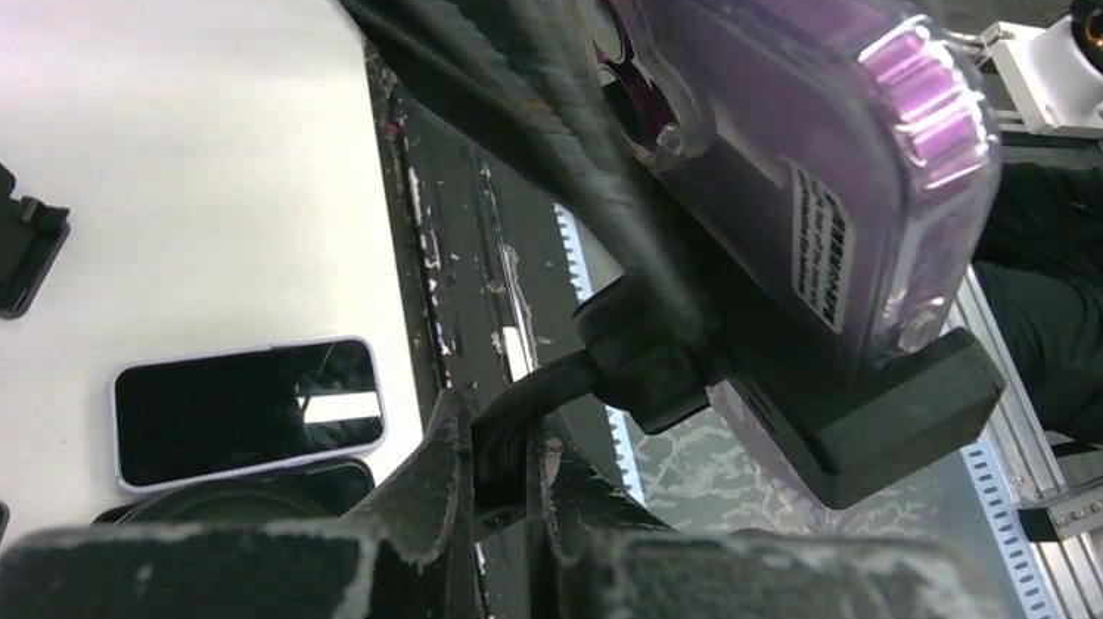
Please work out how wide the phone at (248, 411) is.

7.3cm

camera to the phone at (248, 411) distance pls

37.8cm

